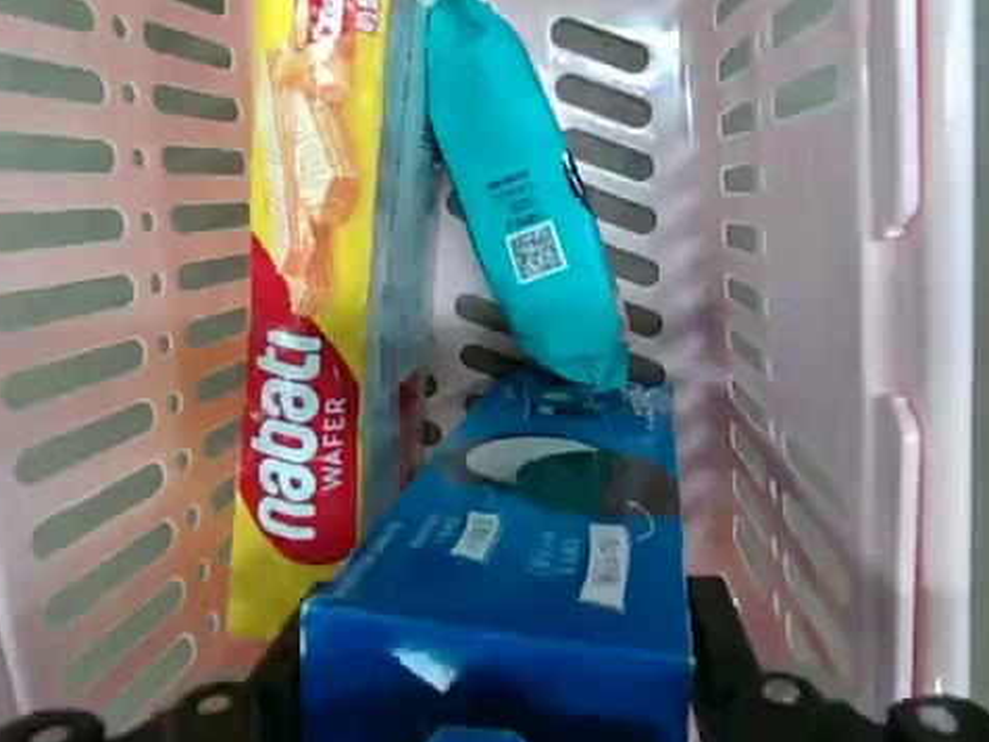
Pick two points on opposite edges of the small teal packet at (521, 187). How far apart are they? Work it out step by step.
Physical size ≈ 3.4 cm
Edge pixels: (464, 209), (573, 168)
Size in pixels = √((573 − 464)² + (209 − 168)²) = 116 px
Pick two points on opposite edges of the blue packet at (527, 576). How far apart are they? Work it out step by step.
Physical size ≈ 5.8 cm
Edge pixels: (341, 573), (684, 579)
Size in pixels = √((684 − 341)² + (579 − 573)²) = 343 px
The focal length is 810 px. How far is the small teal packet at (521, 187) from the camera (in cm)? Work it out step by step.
Distance = focal length × physical size / size in pixels = 810 × 3.4 / 116 = 23.7 cm
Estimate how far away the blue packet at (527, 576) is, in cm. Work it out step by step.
Distance = focal length × physical size / size in pixels = 810 × 5.8 / 343 = 13.7 cm
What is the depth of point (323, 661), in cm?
11.9
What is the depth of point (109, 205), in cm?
20.0
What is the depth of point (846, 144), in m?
0.15
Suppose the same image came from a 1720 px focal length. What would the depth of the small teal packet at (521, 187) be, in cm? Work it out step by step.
Distance = focal length × physical size / size in pixels = 1720 × 3.4 / 116 = 50.4 cm
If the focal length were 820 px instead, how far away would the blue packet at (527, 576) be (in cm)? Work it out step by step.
Distance = focal length × physical size / size in pixels = 820 × 5.8 / 343 = 13.9 cm
